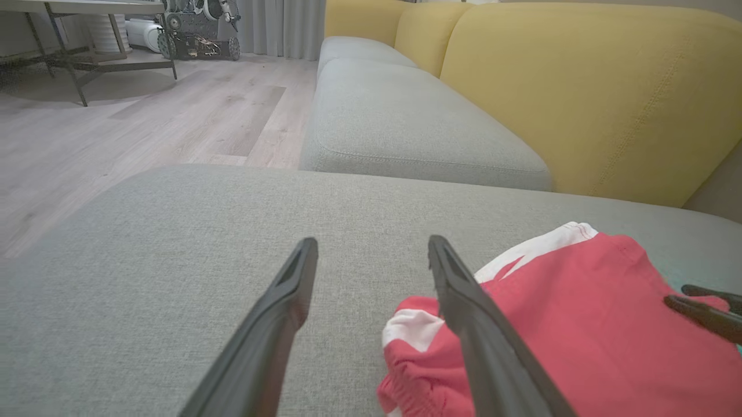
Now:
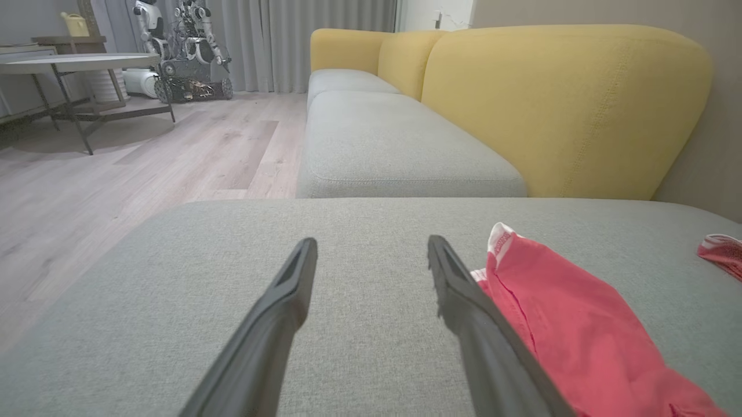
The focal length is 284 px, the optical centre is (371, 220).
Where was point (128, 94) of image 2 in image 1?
[131, 46]
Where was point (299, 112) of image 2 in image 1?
[308, 80]
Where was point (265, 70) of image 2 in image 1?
[276, 32]
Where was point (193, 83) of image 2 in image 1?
[199, 40]
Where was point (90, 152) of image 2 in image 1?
[84, 103]
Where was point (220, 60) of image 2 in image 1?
[229, 17]
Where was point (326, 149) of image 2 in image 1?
[336, 118]
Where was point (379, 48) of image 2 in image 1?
[398, 18]
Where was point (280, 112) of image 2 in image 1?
[288, 79]
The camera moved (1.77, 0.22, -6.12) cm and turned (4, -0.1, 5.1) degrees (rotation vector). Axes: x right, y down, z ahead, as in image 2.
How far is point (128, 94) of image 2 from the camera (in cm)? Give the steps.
Match in image 1: (131, 46)
Lens distortion: too large to triangulate
Estimated depth: about 273.2 cm
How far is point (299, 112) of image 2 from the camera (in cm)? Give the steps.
Match in image 1: (308, 80)
Lens distortion: small
Without the rotation = (308, 80) rotated by (-4, 0.1, -5.1) degrees = (299, 110)
Parallax in y = 110 - 112 = -2 px, too small to triangulate
Estimated depth: about 253.6 cm
